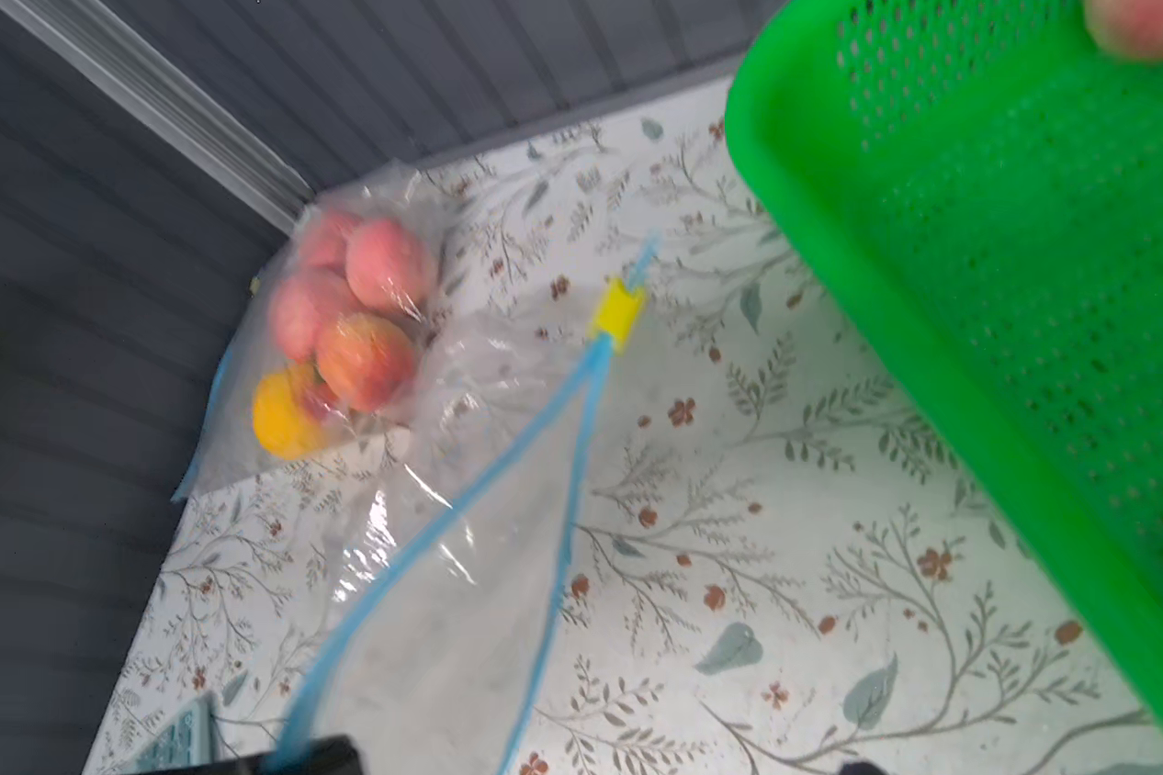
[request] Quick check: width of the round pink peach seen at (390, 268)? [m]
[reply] About 0.067 m.
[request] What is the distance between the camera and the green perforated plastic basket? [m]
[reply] The depth is 0.255 m.
